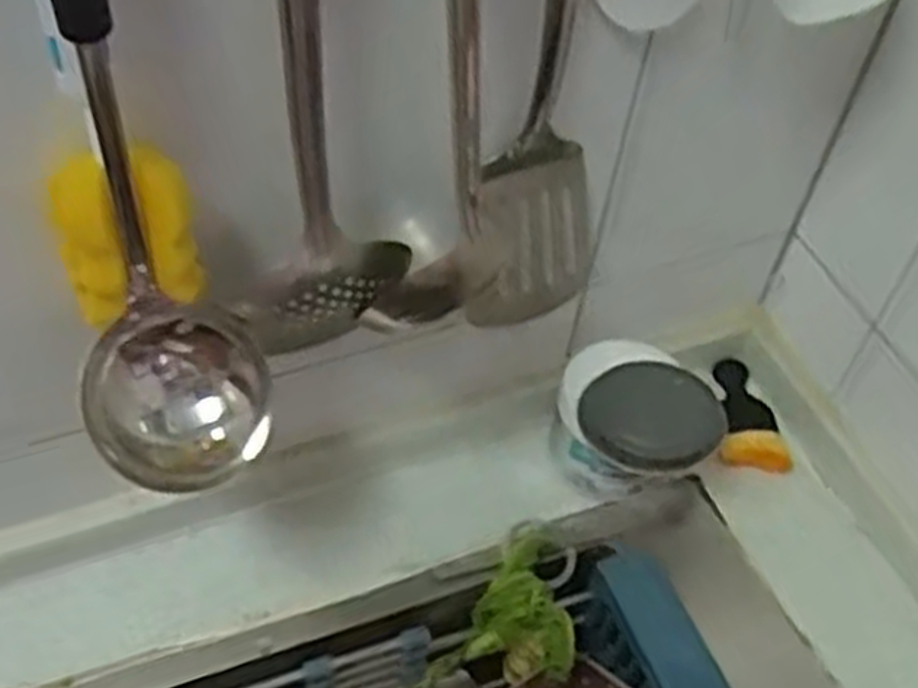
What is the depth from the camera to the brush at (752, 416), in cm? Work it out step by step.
Opposite edges: (720, 359), (774, 475)
Real size across the line of sight ≈ 8.7 cm
Size in the image = √((774 - 720)² + (475 - 359)²) = 128 px
Focal length ≈ 1100 px
Distance from the camera = focal length · real size / size in the image = 1100 · 8.7 / 128 = 74.8 cm
